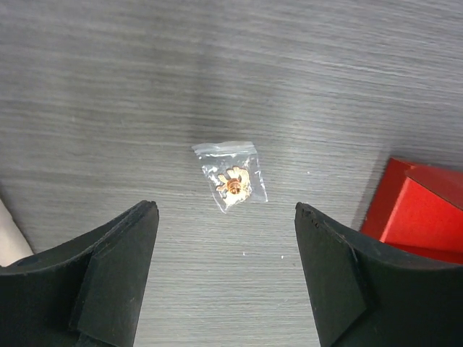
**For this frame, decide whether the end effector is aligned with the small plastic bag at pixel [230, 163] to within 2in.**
Yes.

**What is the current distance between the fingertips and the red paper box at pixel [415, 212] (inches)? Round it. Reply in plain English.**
Straight-line range from the fingertips to the red paper box: 8in.

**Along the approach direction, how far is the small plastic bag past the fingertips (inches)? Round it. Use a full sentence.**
Only counting the approach direction, the small plastic bag is forward of the fingertip plane by 2in.

